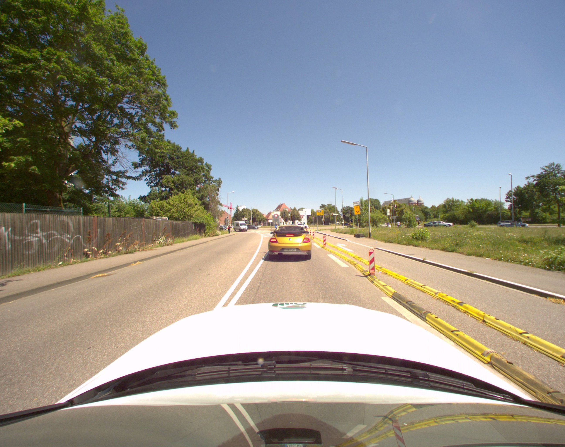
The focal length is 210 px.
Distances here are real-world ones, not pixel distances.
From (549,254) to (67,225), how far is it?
1729 cm

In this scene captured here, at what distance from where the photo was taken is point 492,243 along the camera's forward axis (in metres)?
9.11

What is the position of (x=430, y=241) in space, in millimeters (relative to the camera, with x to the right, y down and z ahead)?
(8127, 1102, 11945)

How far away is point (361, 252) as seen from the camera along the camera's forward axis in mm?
10771

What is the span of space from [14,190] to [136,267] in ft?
58.1

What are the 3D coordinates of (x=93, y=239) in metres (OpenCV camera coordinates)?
(-9.39, 0.85, 10.30)

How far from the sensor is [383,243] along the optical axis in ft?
49.1

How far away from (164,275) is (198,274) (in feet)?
3.88

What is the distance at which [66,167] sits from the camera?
17.5m

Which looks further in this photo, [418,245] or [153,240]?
[153,240]

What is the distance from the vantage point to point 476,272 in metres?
5.91

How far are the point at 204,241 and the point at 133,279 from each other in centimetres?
1456

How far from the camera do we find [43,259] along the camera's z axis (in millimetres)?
8013

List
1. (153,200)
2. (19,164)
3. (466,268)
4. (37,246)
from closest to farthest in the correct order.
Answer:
(466,268) → (37,246) → (19,164) → (153,200)

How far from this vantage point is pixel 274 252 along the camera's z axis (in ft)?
26.9

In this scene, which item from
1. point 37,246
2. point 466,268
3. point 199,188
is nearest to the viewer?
point 466,268

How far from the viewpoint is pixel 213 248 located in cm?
1470

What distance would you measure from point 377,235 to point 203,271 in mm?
16160

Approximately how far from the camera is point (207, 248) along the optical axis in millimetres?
15363

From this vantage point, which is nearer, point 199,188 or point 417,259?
point 417,259

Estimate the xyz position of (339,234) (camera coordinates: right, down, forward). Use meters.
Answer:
(6.88, 1.53, 27.24)

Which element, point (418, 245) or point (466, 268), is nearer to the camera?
point (466, 268)

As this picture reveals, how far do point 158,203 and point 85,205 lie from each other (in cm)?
1352
